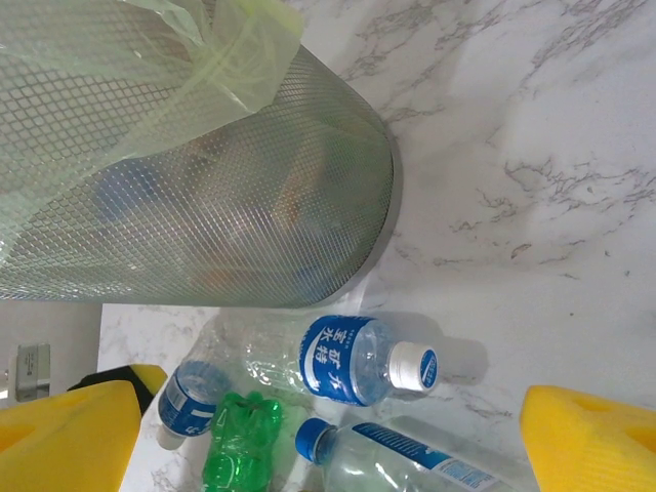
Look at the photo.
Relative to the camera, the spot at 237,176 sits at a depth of 21.5 cm.
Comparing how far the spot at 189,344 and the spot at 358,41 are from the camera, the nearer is the spot at 358,41.
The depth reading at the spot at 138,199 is 18.4 cm.
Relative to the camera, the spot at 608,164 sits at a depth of 24.5 cm.
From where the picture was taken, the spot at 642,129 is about 23.7 cm away.
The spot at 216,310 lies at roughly 47.6 cm from the camera.
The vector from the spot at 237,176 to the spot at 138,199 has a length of 5.1 cm.
